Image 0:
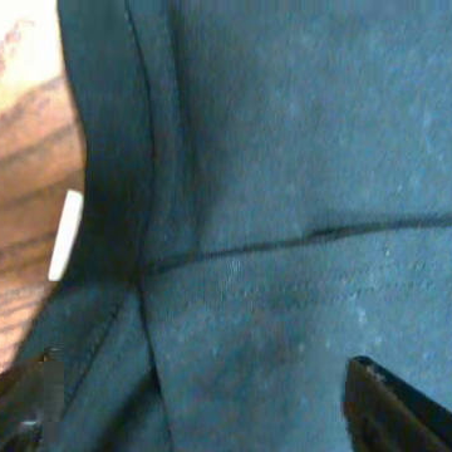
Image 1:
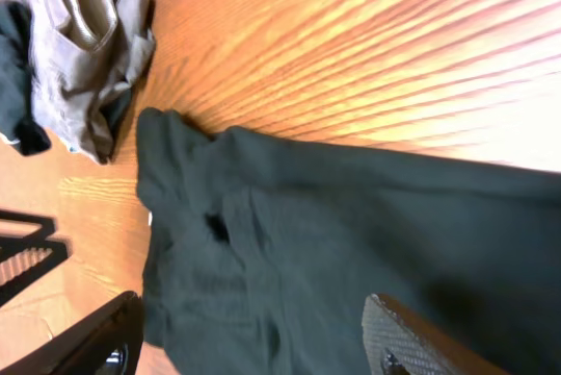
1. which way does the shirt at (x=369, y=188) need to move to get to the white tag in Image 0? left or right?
Left.
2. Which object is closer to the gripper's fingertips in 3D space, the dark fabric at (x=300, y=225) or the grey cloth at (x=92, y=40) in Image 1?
The dark fabric.
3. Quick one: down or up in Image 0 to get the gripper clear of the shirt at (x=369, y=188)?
Down.
